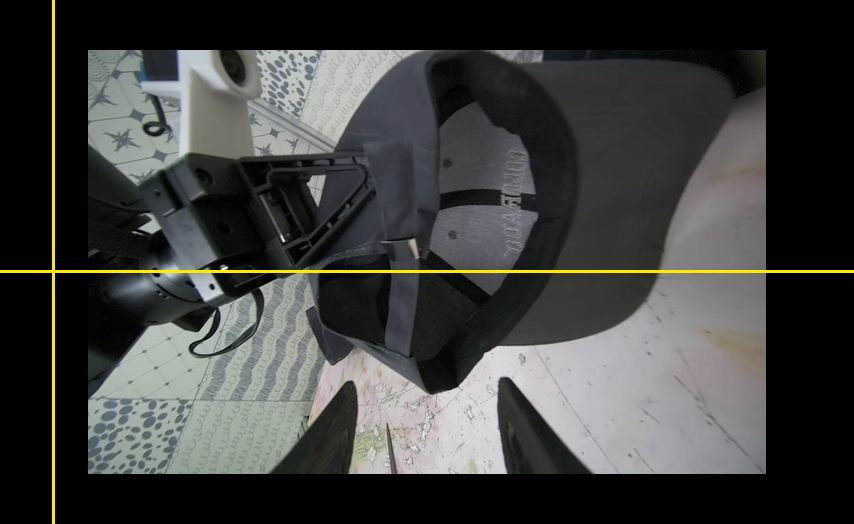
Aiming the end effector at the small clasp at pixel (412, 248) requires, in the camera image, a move up.
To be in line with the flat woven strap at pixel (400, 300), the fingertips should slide 1.5 centimeters left.
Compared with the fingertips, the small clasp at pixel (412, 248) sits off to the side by 0.7 centimeters left.
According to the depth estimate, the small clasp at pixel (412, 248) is 12.9 centimeters from the camera.
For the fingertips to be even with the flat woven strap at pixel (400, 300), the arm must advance 5.5 centimeters.
